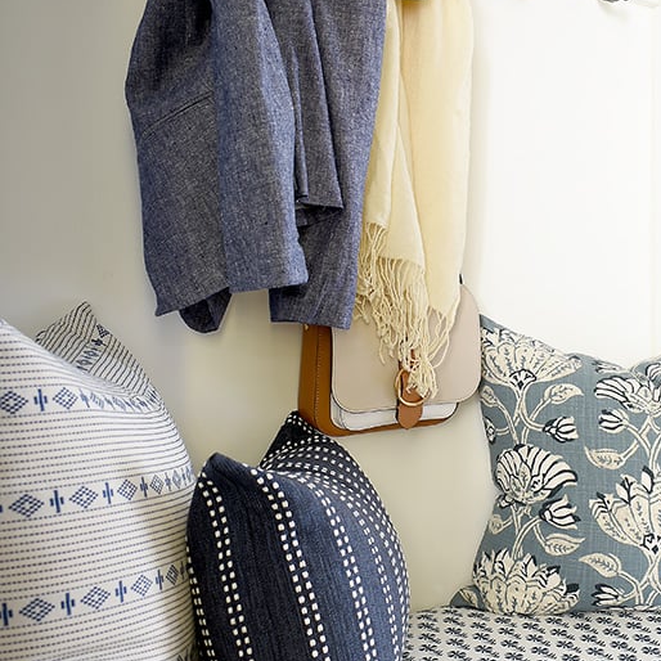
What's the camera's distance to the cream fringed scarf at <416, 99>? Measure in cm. 209.6 cm
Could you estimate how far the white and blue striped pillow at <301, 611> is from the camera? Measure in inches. 65.2 in
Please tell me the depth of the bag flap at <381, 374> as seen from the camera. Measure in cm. 211.2 cm
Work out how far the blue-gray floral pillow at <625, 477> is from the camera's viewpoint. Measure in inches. 83.6 in
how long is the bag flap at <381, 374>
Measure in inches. 8.4 in
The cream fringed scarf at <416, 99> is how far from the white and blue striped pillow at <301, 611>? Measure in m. 0.797 m
